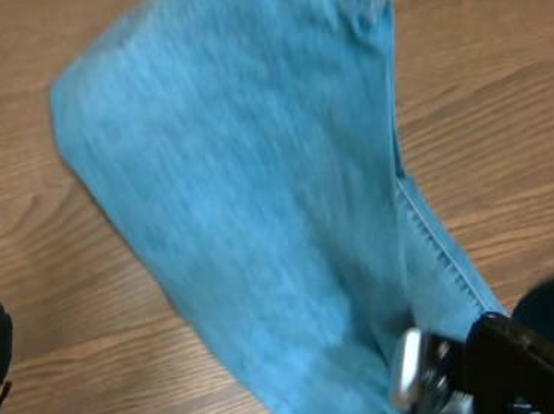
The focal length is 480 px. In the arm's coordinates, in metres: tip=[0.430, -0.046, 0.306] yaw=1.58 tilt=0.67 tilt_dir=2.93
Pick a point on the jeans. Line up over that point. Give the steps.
Jeans: at (226, 103)
Where the gripper would land: (174, 270)
Gap right in the picture ≈ 0.037 m
Gap up in the picture ≈ 0.139 m
Picture right, in the arm's axes = (cos(yaw), sin(yaw)) = (cos(1.58), sin(1.58)) = (-0.009, 1.000)
Picture up, in the arm's axes = (-sin(yaw), cos(yaw)) = (-1.000, -0.009)
Move = gap right × picture right + gap up × picture up = 0.037 × (-0.009, 1.000) + 0.139 × (-1.000, -0.009) = (-0.139, 0.036) m
New position = tip + move = (0.430, -0.046) + (-0.139, 0.036) = (0.291, -0.010) m
Length of the move = √((-0.139)² + 0.036²) = 0.144 m
Lined up before moving (within 0.02 m)? 0.144 ≥ 0.02, so no
